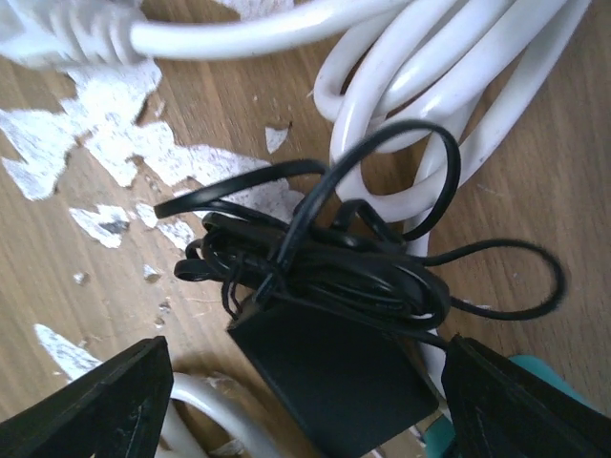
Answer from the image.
**Could you tell me how far to the left or right the white plug at [45, 33] is from the fingers? Use centimetres.**
6.3 cm left.

**to get to the black adapter at [347, 381], which way does the gripper go and how far on each axis
Use centimetres.**
1.0 cm right / 0.7 cm down / 0.1 cm back.

**Guess how far the white plug at [45, 33] is from the lens. Use centimetres.**
8.9 cm.

